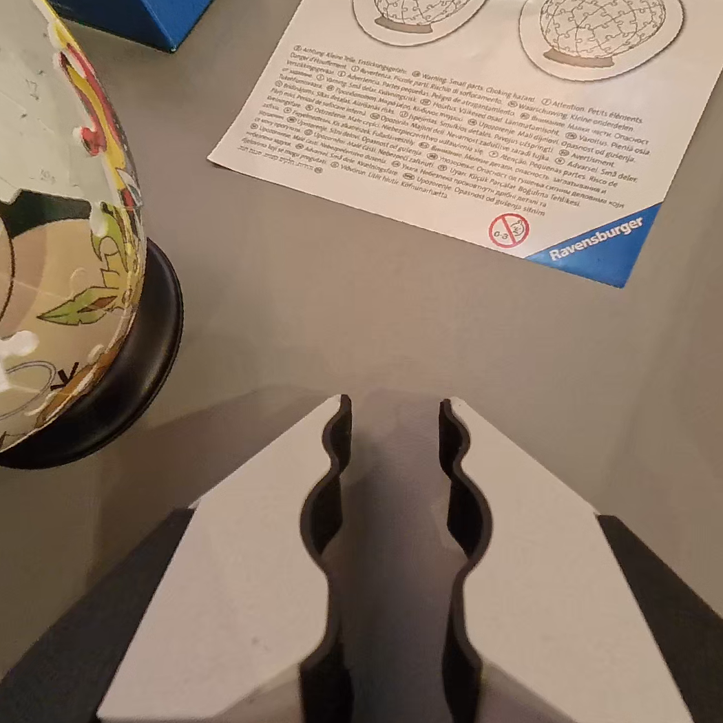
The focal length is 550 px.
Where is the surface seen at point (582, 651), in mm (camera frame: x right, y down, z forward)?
(29, 37, 64)

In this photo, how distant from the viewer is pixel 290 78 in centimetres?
22.6

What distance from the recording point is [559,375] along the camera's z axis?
0.152 metres

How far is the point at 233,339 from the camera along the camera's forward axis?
185mm

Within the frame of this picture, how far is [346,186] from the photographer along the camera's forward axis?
0.653ft

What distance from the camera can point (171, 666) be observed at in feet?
0.211

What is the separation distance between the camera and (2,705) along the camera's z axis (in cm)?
6.0

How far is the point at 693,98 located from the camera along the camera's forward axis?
17.9 cm

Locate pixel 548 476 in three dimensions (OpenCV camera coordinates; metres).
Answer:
(0.036, 0.022, 0.100)

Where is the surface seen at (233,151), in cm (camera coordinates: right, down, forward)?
(-4.4, -7.1, 21.8)

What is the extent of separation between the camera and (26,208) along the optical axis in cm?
11.6

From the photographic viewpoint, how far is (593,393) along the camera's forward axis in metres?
0.148
